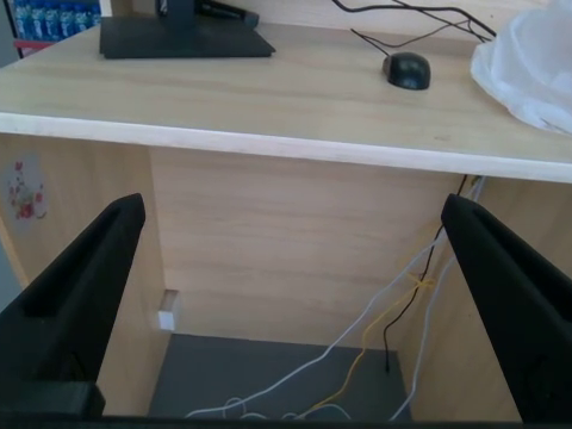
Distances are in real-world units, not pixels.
* **Distance (the point at (x=274, y=348), the point at (x=454, y=224)):** 43.9 inches
* **the point at (x=165, y=346) camera distance:** 43.9 inches
* **farther-by the point at (x=274, y=348) vs the point at (x=112, y=28):** 26.0 inches
* **depth reading for the point at (x=238, y=117):** 14.2 inches
* **farther from viewpoint the point at (x=567, y=31) vs the point at (x=454, y=224):** the point at (x=567, y=31)
